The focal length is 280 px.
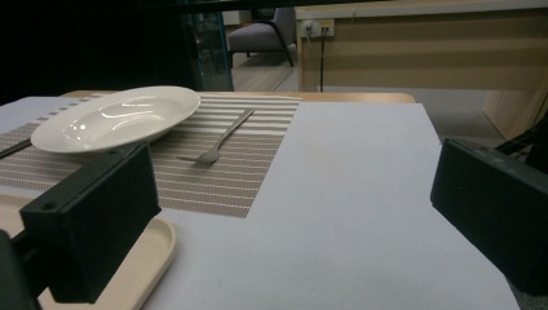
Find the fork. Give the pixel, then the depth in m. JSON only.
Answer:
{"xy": [208, 156], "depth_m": 0.331}

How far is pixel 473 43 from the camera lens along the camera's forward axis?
1.318 meters

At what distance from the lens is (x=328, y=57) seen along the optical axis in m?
1.501

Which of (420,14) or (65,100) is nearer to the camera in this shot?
(65,100)

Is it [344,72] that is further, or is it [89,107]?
[344,72]

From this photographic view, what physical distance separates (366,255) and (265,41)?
3.387 meters

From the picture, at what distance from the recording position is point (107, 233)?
2.63 inches

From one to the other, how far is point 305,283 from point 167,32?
1547 millimetres

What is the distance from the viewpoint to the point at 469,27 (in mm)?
1292

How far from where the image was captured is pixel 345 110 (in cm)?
42.0

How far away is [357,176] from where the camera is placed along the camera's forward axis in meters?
0.279

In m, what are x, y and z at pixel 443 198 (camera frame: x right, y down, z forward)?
(0.054, 0.014, 0.088)

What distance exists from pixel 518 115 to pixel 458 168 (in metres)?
1.937

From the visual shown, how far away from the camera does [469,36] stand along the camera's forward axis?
1308mm

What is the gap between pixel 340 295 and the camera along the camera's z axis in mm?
176

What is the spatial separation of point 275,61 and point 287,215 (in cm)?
364.9

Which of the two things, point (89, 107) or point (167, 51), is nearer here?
point (89, 107)

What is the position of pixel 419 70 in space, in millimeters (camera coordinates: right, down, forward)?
(747, -433, 1431)
